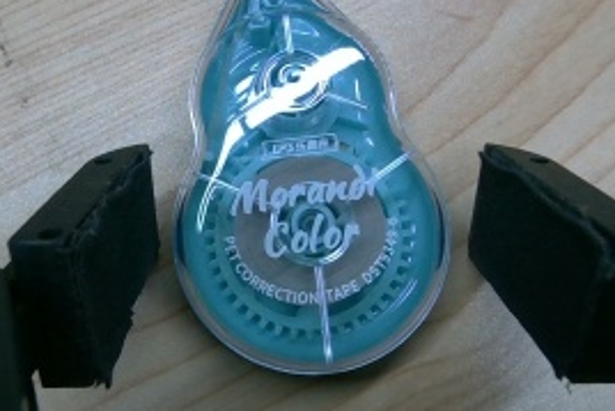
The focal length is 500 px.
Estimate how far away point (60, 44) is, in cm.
11.4
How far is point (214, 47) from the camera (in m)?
0.10
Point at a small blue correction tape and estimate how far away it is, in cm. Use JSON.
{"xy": [310, 233], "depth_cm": 9.0}
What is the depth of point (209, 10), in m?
0.12
